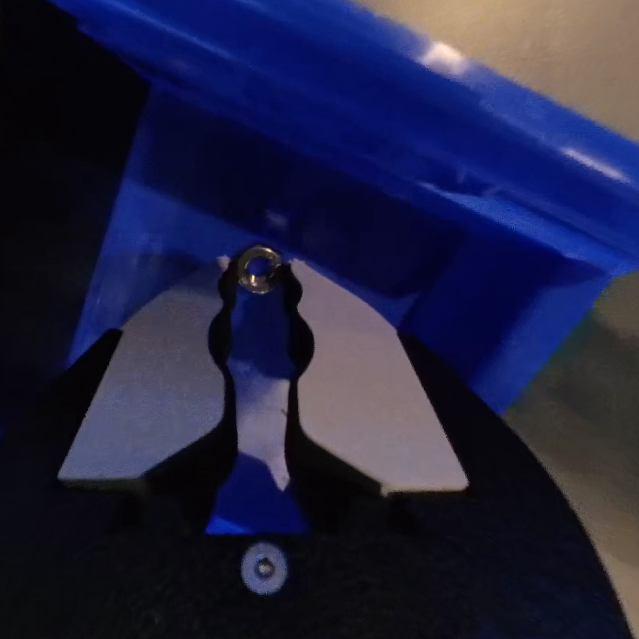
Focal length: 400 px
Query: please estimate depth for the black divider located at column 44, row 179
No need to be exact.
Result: About 9 centimetres.
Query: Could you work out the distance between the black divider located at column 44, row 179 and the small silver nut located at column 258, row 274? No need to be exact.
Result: About 7 centimetres.
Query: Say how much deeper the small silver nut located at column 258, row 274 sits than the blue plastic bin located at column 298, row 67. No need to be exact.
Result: About 7 centimetres.
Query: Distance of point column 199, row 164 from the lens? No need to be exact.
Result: About 14 centimetres.
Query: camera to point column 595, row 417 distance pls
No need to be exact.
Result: About 20 centimetres.
